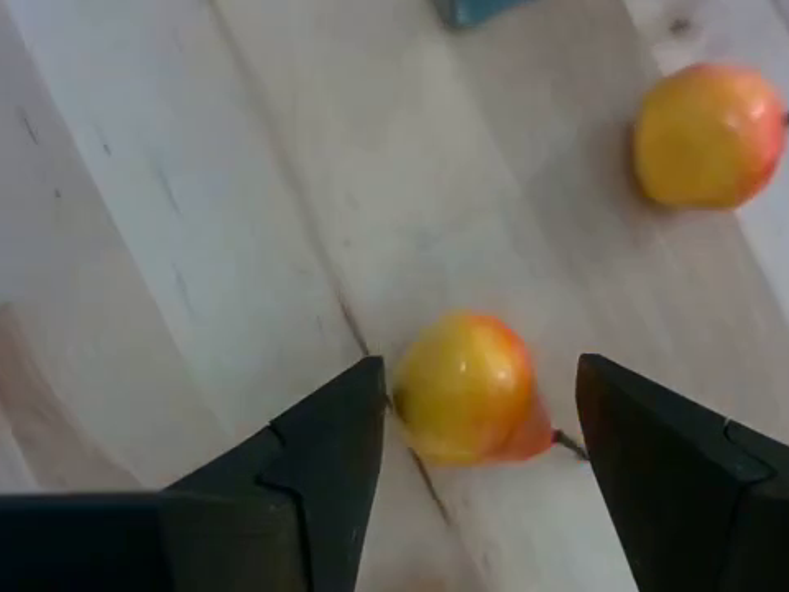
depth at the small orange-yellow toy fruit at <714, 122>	0.103 meters.
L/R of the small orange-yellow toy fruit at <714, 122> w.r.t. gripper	Right.
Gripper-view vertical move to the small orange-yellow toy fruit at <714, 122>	Up.
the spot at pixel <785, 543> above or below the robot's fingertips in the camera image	Below.
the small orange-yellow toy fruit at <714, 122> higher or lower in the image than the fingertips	Higher.
